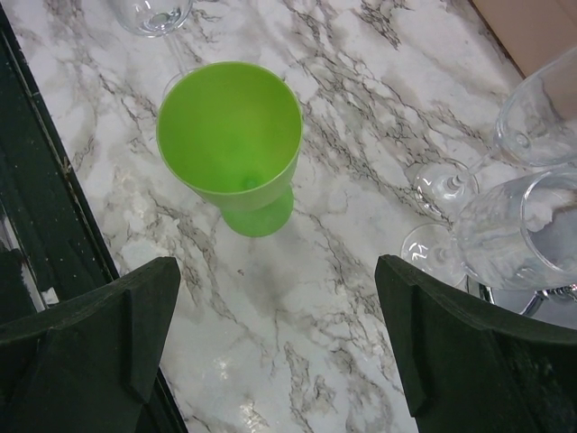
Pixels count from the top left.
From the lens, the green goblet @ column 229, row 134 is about 10.4 in away.
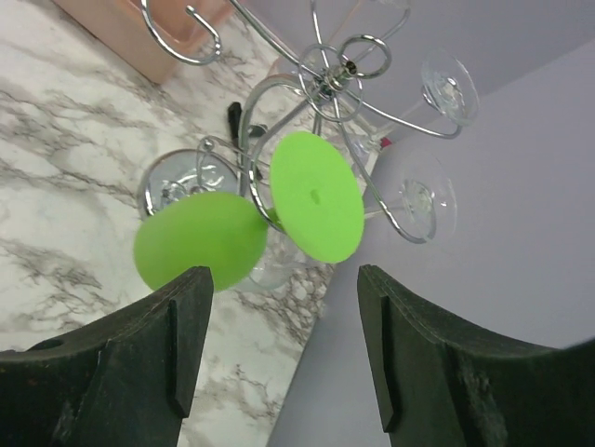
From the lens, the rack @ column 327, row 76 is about 9.7 in away.
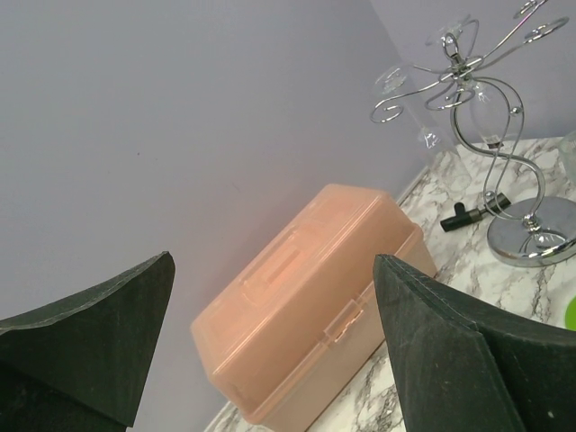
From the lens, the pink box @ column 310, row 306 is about 21.4 in away.
